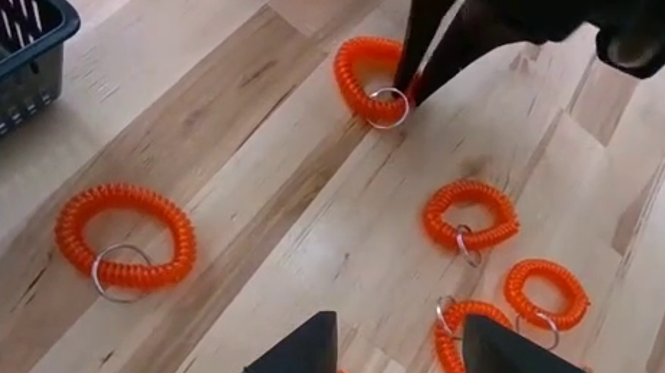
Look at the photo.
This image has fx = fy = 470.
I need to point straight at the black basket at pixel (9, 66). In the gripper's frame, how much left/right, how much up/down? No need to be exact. Left 132 millimeters, up 62 millimeters.
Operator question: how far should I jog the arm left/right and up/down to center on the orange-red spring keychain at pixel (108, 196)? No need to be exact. Left 124 millimeters, up 11 millimeters.
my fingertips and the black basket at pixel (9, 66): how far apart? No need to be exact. 163 millimeters.
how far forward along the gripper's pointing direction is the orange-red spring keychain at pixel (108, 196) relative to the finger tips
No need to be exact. 104 millimeters.
